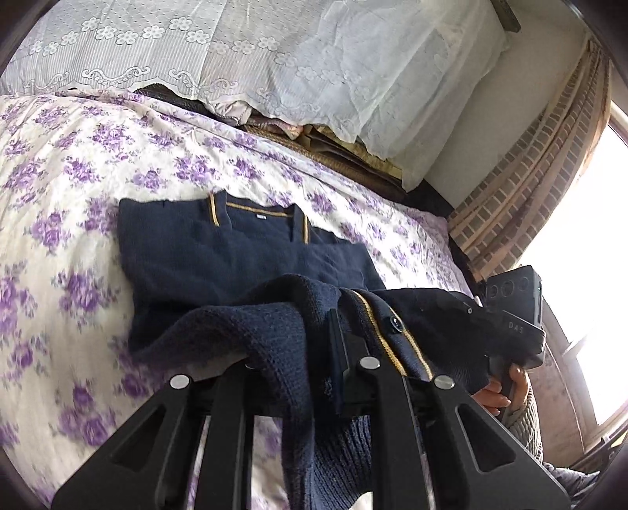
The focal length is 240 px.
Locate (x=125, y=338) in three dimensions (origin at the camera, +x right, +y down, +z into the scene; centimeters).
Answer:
(-14.7, 6.4, 14.1)

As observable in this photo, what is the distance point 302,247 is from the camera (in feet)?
1.107

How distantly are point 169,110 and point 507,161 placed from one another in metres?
1.064

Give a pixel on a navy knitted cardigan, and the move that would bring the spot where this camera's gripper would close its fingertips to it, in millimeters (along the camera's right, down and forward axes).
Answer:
[219, 255], offset (-100, -37, 120)

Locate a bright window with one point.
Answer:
[589, 243]

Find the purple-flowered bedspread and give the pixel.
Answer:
(71,188)

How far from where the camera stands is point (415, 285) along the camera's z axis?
51.1 cm

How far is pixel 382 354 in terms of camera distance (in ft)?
0.478

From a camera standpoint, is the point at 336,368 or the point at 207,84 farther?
the point at 207,84

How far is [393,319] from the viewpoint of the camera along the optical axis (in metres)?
0.166

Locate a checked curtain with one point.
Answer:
[530, 188]

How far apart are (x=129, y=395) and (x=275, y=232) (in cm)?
27.9

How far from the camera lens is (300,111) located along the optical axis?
21.54 inches

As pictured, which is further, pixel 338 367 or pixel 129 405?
pixel 129 405

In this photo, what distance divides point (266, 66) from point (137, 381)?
0.630m

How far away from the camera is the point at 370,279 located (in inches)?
15.25

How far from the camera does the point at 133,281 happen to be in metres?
0.164

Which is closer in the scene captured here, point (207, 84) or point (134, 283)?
point (134, 283)

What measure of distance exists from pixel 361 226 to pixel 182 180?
364 millimetres

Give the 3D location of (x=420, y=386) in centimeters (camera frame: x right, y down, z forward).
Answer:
(4.2, 5.0, 7.7)

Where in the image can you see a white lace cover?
(274, 59)

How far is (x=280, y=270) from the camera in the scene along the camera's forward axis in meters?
0.281
